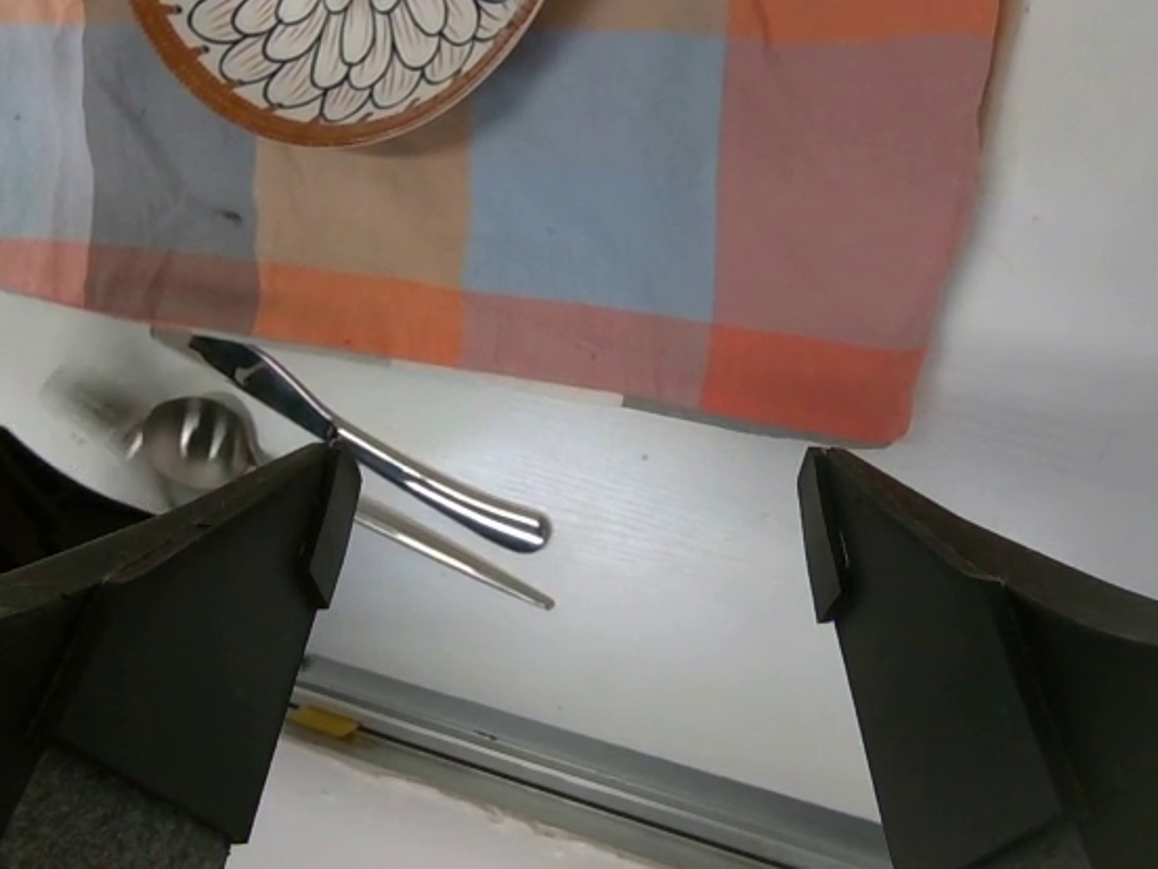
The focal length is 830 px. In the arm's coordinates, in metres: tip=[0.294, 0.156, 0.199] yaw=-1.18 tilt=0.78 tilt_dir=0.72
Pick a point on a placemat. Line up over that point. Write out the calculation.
Placemat: at (697, 208)
Where the gripper would land: (735, 348)
Offset right in the image ≈ -0.015 m
Offset up in the image ≈ 0.052 m
Image right, in the arm's axes = (cos(yaw), sin(yaw)) = (cos(-1.18), sin(-1.18)) = (0.381, -0.925)
Image up, in the arm's axes = (-sin(yaw), cos(yaw)) = (0.925, 0.381)
Move = offset right × image right + offset up × image up = -0.015 × (0.381, -0.925) + 0.052 × (0.925, 0.381) = (0.042, 0.034) m
Target = tip + move = (0.294, 0.156) + (0.042, 0.034) = (0.336, 0.190) m
Distance to move = √(0.042² + 0.034²) = 0.054 m
Lined up before the move (within 0.02 m)? 0.054 ≥ 0.02, so no
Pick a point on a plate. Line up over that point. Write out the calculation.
Plate: at (332, 3)
Where the gripper would land: (735, 348)
Offset right in the image ≈ -0.167 m
Offset up in the image ≈ 0.138 m
Image right, in the arm's axes = (cos(yaw), sin(yaw)) = (cos(-1.18), sin(-1.18)) = (0.381, -0.925)
Image up, in the arm's axes = (-sin(yaw), cos(yaw)) = (0.925, 0.381)
Move = offset right × image right + offset up × image up = -0.167 × (0.381, -0.925) + 0.138 × (0.925, 0.381) = (0.064, 0.207) m
Target = tip + move = (0.294, 0.156) + (0.064, 0.207) = (0.358, 0.363) m
Distance to move = √(0.064² + 0.207²) = 0.217 m
Lined up before the move (within 0.02 m)? 0.217 ≥ 0.02, so no
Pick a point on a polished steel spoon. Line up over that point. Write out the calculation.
Polished steel spoon: at (194, 439)
Where the gripper would land: (735, 348)
Offset right in the image ≈ -0.255 m
Offset up in the image ≈ -0.052 m
Image right, in the arm's axes = (cos(yaw), sin(yaw)) = (cos(-1.18), sin(-1.18)) = (0.381, -0.925)
Image up, in the arm's axes = (-sin(yaw), cos(yaw)) = (0.925, 0.381)
Move = offset right × image right + offset up × image up = -0.255 × (0.381, -0.925) + (-0.052) × (0.925, 0.381) = (-0.145, 0.216) m
Target = tip + move = (0.294, 0.156) + (-0.145, 0.216) = (0.149, 0.372) m
Distance to move = √((-0.145)² + 0.216²) = 0.260 m
Lined up before the move (within 0.02 m)? 0.260 ≥ 0.02, so no
